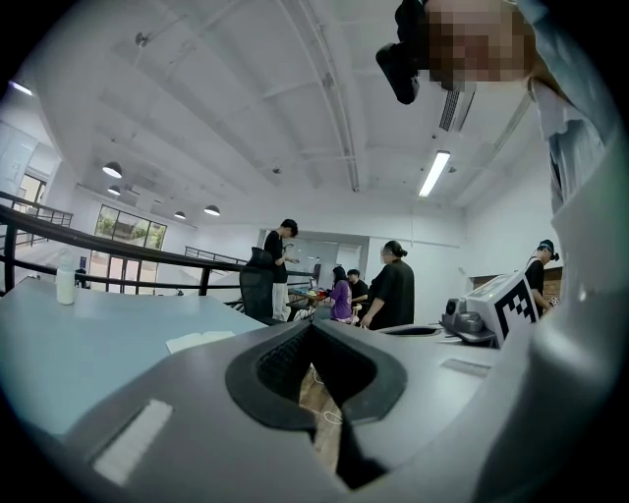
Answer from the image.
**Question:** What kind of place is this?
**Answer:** It is a large indoor room with a high white ceiling, tables and several people.

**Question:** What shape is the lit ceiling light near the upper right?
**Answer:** It is a long, straight, narrow bar.

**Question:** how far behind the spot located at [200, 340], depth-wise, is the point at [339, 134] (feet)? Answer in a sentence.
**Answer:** The range offset of the point at [339, 134] beyond the spot located at [200, 340] is 5.9 feet.

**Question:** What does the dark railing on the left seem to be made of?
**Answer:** It seems to be made of metal.

